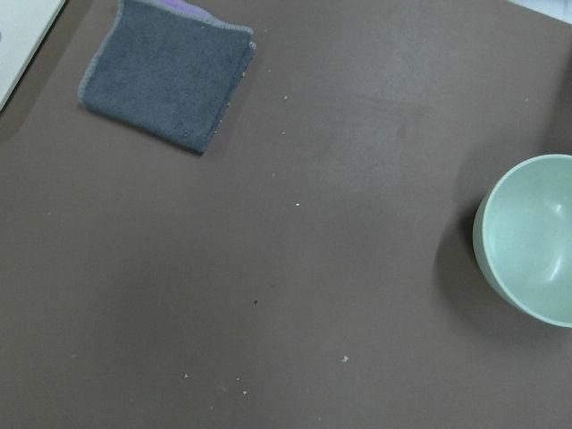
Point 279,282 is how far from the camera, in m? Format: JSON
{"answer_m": 0.359}
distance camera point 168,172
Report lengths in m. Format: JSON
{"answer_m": 0.369}
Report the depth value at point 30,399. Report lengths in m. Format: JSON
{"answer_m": 0.335}
